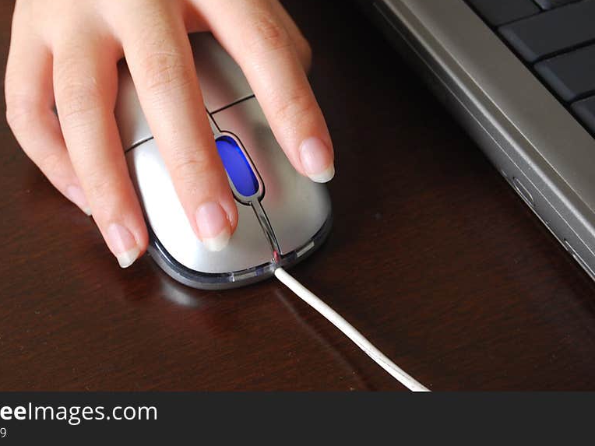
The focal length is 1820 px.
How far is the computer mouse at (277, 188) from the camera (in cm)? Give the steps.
Edge pixels: (193, 34), (283, 266)
Real size ≈ 7.4 cm
Apparent size = √((283 - 193)² + (266 - 34)²) = 249 px
Distance from the camera = focal length · real size / apparent size = 1820 · 7.4 / 249 = 54.1 cm
